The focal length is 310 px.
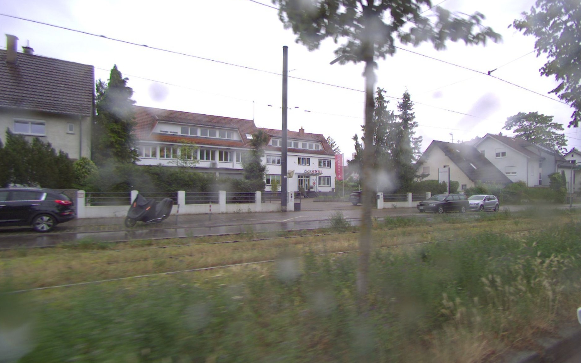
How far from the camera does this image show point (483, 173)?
146 ft

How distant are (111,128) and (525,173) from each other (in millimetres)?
57875

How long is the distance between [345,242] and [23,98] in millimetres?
21960

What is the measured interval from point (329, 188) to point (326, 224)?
43434 millimetres

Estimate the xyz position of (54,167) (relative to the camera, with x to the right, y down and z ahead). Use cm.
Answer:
(-1185, -66, 1568)

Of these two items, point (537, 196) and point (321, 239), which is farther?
point (537, 196)

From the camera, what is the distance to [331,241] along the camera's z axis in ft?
30.0

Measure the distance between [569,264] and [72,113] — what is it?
24123 mm

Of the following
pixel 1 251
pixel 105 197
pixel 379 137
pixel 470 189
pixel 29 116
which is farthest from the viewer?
pixel 470 189

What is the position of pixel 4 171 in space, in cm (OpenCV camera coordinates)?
(-1251, -41, 1366)

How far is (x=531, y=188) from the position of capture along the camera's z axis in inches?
1763

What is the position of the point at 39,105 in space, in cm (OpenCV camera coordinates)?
(-1559, -455, 1939)

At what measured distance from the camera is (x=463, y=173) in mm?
43649

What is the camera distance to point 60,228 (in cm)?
1273

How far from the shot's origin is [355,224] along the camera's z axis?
42.5 feet

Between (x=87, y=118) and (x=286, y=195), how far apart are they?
49.6 feet

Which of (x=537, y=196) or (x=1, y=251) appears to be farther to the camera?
(x=537, y=196)

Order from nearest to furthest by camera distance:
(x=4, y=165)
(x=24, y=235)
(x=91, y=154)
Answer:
(x=24, y=235) → (x=4, y=165) → (x=91, y=154)

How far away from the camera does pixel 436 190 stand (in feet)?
106

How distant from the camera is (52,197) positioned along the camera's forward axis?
12.1m

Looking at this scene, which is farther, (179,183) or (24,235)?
(179,183)

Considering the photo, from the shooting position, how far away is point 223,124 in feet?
150

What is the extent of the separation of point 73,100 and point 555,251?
25470mm
